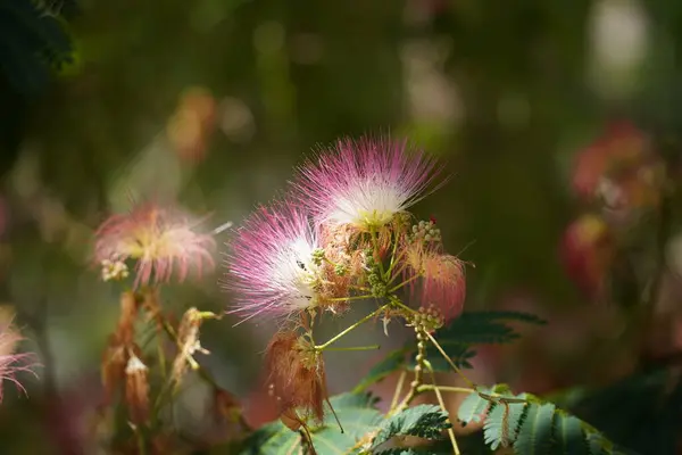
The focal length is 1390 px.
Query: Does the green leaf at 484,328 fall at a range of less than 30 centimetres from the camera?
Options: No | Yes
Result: No
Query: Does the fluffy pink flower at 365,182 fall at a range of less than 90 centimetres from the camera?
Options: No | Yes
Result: Yes
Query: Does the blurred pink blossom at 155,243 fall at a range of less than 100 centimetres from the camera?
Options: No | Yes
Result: Yes
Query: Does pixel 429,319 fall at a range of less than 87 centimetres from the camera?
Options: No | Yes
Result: Yes
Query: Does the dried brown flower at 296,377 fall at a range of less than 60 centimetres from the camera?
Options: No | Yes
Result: Yes
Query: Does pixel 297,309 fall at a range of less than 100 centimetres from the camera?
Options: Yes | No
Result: Yes
